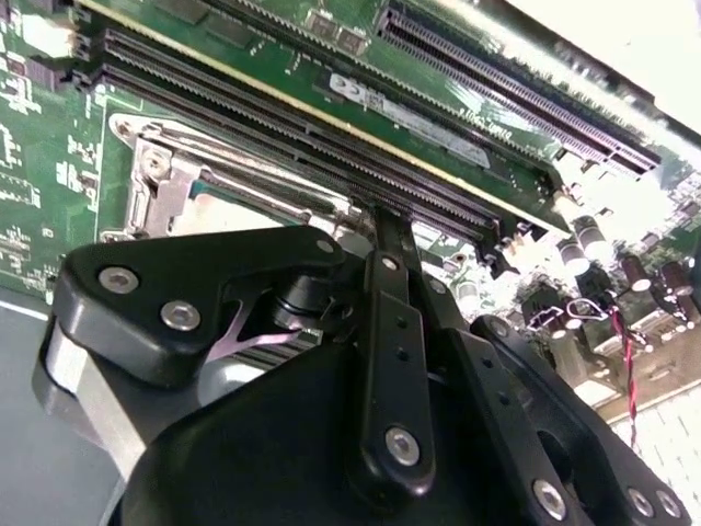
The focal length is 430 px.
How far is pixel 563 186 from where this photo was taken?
13.0 centimetres

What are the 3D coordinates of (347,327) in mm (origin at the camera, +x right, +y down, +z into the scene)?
(0, 16, 103)

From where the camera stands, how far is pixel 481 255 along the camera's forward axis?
0.150 metres

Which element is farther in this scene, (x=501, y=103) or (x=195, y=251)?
(x=501, y=103)

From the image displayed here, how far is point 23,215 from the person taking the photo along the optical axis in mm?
171

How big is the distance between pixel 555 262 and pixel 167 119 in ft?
0.482

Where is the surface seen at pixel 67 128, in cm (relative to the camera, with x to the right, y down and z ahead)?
(-9.3, -4.4, 14.2)

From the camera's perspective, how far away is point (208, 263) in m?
0.087

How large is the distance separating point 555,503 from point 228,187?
4.98 inches

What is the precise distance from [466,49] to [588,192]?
69 mm

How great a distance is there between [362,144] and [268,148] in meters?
0.029

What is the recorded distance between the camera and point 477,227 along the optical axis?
153mm

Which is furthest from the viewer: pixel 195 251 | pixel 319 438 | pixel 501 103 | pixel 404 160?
pixel 404 160

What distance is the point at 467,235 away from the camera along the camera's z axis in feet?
0.506

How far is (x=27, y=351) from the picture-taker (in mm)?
195

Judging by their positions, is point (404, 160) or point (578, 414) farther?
point (404, 160)

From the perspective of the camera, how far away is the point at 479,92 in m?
0.122

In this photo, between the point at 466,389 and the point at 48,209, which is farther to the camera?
the point at 48,209

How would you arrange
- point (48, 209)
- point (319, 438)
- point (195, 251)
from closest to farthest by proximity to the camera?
point (319, 438) → point (195, 251) → point (48, 209)

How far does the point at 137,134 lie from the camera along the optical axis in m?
0.136

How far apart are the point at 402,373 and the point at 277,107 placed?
8.7 centimetres

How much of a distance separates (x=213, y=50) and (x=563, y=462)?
114mm

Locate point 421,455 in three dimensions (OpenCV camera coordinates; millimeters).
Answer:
(11, 28, 63)
